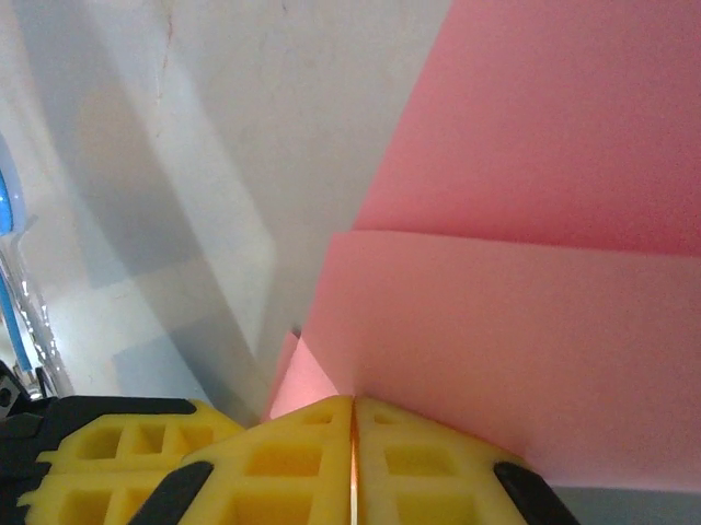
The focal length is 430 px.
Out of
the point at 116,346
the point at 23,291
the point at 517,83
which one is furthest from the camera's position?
the point at 23,291

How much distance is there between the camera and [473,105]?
6.1 cm

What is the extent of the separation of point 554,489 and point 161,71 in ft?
0.426

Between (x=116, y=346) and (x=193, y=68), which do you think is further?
(x=116, y=346)

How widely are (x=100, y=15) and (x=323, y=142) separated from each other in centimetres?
10.0

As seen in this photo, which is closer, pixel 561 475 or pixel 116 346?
pixel 561 475

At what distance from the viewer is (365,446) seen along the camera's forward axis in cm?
6.9

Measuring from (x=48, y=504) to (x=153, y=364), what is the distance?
93 mm

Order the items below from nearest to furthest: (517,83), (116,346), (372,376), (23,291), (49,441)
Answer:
1. (517,83)
2. (372,376)
3. (49,441)
4. (116,346)
5. (23,291)

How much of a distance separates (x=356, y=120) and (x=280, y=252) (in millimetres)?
39

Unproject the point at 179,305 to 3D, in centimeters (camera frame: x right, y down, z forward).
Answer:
(-6.0, 1.5, 15.2)

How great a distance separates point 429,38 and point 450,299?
40 millimetres

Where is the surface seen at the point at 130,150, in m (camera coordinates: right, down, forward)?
(-0.072, -0.037, 0.142)

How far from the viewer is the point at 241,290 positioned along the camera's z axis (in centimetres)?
12.0

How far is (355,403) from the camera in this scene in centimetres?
8.5

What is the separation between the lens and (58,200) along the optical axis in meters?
0.219

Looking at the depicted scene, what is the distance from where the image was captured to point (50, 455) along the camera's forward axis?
111mm

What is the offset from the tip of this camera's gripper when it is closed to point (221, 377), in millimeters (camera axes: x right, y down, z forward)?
(-44, 5, 51)

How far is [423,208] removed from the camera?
2.81 inches

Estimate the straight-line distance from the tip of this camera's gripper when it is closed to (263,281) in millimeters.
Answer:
41

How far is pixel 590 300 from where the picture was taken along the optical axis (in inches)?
2.22

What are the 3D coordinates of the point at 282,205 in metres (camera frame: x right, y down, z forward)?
(-0.015, -0.013, 0.097)

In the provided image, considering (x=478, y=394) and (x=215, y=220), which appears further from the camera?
(x=215, y=220)

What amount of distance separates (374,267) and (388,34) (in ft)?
0.130

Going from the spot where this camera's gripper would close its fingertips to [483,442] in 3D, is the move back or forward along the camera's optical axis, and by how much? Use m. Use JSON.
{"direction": "back", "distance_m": 0.023}

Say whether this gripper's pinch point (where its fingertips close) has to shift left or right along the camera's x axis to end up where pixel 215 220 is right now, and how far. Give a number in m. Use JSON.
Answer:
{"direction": "left", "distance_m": 0.038}

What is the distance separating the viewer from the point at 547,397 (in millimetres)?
64
